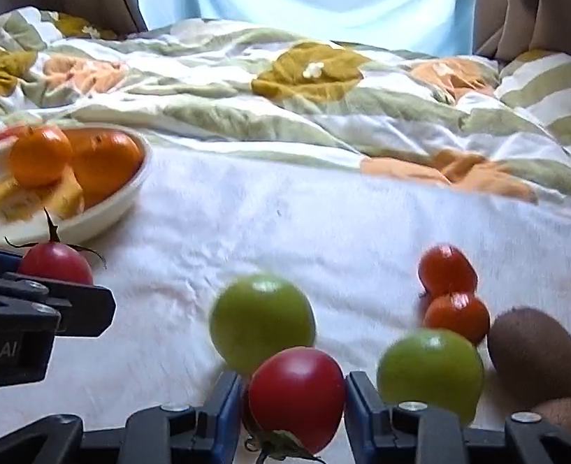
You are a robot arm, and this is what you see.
* **depth to the spot at [215, 219]:** 40.1 centimeters.
* **depth of the spot at [149, 256]:** 36.4 centimeters.
* **the spot at [152, 240]-the spot at [297, 433] closer to camera:** The spot at [297, 433].
* **closer: the spot at [22, 390] or the spot at [490, 87]:** The spot at [22, 390].
* **the spot at [485, 382] distance from viewpoint:** 26.3 centimeters.
